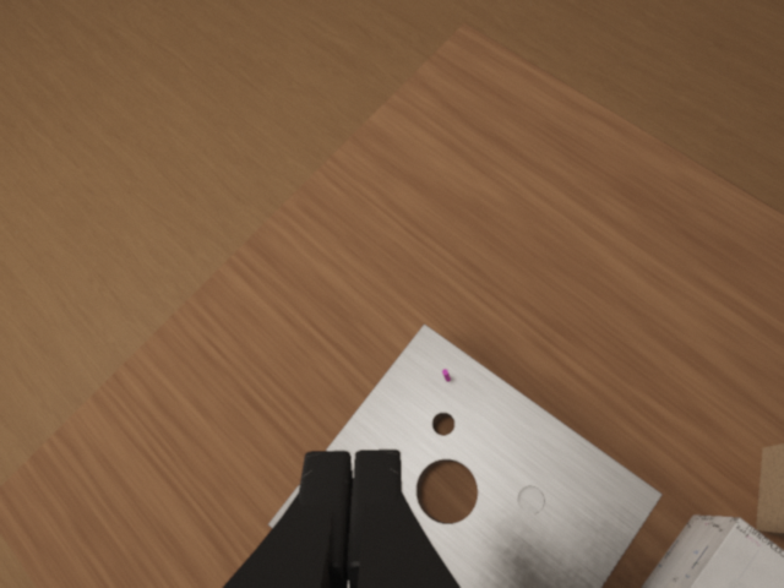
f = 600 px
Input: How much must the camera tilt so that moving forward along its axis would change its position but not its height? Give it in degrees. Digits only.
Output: 68
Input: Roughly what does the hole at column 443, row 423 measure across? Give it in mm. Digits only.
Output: 18
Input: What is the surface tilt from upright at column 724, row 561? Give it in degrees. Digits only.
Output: 90
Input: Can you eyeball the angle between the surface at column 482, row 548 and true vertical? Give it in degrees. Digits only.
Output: 90
